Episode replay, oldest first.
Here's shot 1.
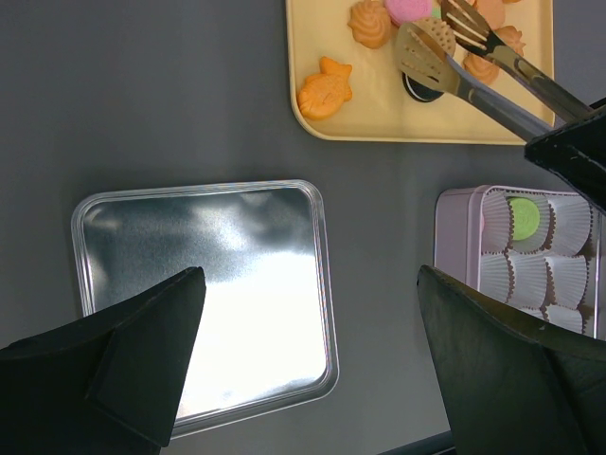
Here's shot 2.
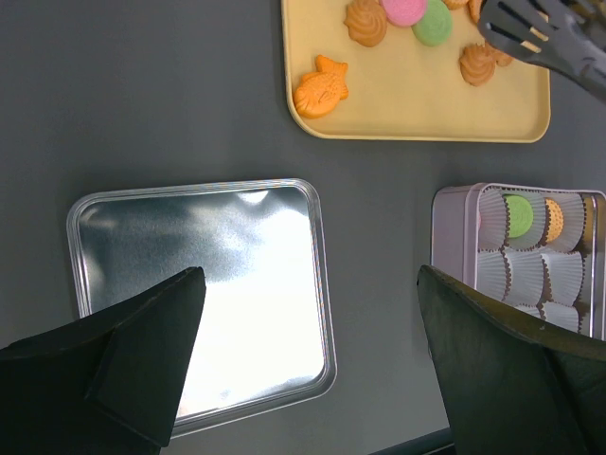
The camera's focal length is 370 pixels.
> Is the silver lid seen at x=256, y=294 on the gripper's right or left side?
Left.
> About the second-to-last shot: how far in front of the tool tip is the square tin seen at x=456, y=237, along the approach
Close to 0.133 m.
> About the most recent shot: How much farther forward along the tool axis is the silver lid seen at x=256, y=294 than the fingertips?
It's 0.072 m.
